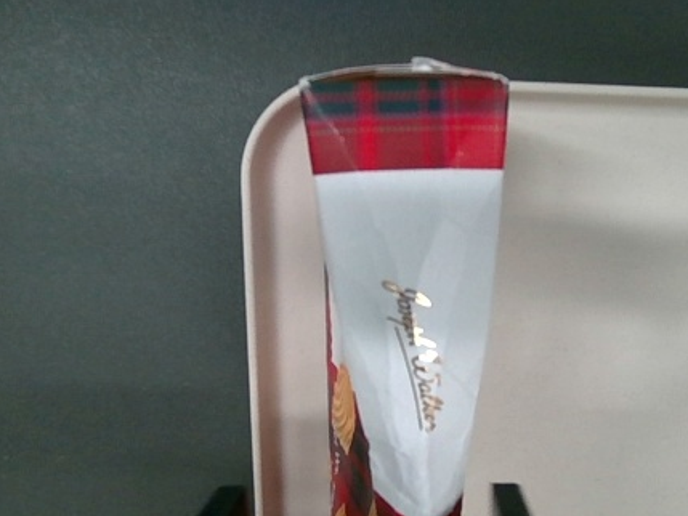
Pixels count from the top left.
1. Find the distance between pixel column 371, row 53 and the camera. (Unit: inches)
8.6 inches
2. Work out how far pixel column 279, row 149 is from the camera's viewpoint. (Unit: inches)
8.8 inches
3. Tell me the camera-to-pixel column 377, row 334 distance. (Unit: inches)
4.9 inches
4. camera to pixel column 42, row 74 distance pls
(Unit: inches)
8.9 inches
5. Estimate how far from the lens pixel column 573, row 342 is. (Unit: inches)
9.2 inches
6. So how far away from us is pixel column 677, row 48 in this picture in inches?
8.4 inches
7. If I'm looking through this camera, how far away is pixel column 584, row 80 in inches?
8.6 inches
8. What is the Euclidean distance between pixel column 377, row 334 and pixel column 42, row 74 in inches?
6.6 inches
